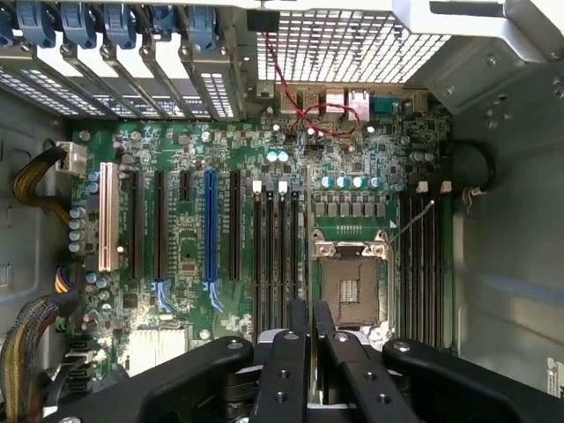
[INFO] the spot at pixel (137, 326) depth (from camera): 29 cm.
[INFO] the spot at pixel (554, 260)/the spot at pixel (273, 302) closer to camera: The spot at pixel (554, 260).
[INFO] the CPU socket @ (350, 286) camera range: 29 cm.
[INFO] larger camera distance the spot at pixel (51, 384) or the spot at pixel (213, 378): The spot at pixel (51, 384).
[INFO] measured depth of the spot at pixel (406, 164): 30 cm.
